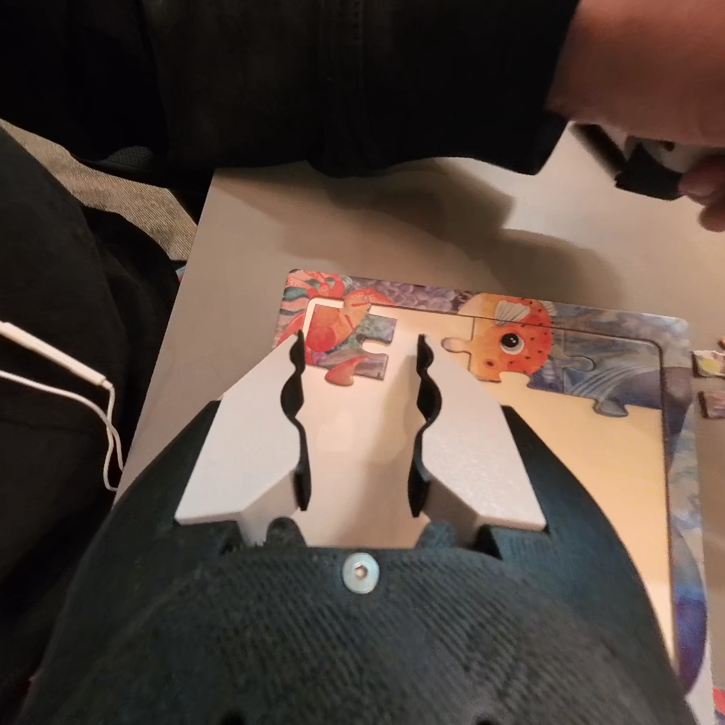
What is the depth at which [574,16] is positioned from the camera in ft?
0.285

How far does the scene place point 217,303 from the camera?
0.179m

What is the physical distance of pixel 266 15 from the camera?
5.23 inches

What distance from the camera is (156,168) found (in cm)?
25.3

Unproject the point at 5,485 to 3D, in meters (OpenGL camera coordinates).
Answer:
(-0.143, -0.049, -0.122)

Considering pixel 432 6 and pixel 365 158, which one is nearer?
pixel 432 6

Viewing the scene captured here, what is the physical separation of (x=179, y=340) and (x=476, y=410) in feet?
0.544

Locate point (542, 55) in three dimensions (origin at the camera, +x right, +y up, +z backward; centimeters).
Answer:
(5.6, 9.5, -9.4)

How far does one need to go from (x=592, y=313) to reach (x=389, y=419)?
123 mm

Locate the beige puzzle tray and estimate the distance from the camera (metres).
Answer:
(431,294), 0.171 metres

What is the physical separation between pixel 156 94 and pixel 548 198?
0.241 meters

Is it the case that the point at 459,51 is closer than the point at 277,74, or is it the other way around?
the point at 459,51

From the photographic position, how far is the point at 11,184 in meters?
0.121

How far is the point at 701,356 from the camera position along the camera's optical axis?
0.155m

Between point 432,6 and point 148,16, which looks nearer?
point 432,6

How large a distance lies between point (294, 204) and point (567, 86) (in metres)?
0.143

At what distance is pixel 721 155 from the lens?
4.20 inches

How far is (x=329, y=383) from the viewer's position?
0.163 metres
